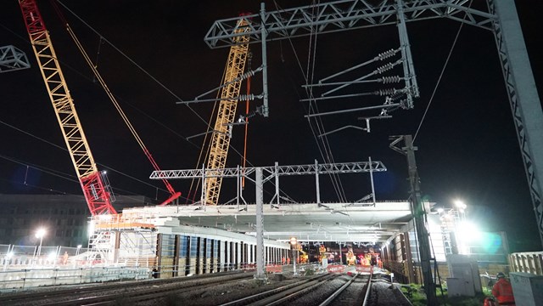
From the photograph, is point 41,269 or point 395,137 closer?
point 395,137

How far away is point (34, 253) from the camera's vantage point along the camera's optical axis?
2788cm

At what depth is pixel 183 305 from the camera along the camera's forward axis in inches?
592

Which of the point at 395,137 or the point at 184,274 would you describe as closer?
the point at 395,137

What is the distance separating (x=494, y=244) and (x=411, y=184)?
88.7ft

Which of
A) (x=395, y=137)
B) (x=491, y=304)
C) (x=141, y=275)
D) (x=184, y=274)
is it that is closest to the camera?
(x=491, y=304)

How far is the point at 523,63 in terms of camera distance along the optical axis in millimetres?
7820

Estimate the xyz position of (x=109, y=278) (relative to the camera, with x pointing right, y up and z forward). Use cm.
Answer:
(-1498, -1160, 2964)

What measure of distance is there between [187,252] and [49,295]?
2511 cm

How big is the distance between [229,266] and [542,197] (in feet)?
178

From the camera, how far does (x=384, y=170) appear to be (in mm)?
35906

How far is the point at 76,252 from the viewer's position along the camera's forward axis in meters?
35.9

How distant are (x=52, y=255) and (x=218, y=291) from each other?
1835 centimetres

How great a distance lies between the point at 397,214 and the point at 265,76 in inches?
1183

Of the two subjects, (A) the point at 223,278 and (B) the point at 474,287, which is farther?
(A) the point at 223,278

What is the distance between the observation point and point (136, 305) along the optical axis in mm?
15500

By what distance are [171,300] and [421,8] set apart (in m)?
15.8

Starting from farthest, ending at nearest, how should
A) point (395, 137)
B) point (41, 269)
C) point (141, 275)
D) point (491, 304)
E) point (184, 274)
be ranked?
point (184, 274) > point (141, 275) > point (41, 269) > point (395, 137) > point (491, 304)

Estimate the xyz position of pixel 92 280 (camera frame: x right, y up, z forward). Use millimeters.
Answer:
(-15598, -11100, 27797)

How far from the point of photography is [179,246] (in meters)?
41.4

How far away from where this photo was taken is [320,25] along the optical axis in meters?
11.8

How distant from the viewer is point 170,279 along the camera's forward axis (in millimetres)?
32344

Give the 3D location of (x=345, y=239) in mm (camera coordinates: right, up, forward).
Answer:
(18297, -21224, 78812)
